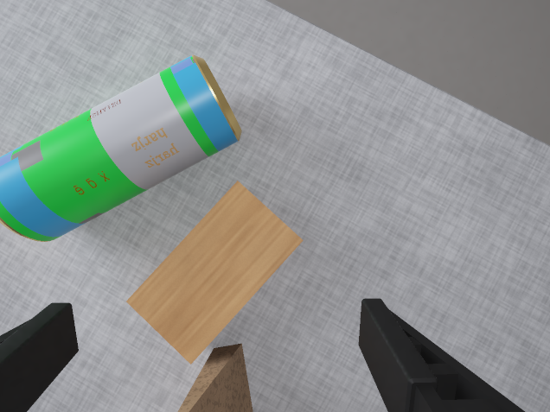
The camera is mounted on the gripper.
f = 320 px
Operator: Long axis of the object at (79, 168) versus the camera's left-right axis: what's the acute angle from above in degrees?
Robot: about 28°
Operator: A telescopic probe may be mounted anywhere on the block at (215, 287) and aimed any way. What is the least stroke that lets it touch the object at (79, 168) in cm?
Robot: about 2.2 cm
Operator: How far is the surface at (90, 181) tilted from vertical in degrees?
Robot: about 52°
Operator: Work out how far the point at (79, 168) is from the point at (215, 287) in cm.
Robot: about 9.4 cm
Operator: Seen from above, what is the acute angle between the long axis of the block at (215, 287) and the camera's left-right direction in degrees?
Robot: about 48°
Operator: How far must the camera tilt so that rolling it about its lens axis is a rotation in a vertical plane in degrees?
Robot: about 86°
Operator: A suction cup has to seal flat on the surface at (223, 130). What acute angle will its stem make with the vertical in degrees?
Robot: about 61°
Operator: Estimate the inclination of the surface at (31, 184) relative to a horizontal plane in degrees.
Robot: about 11°
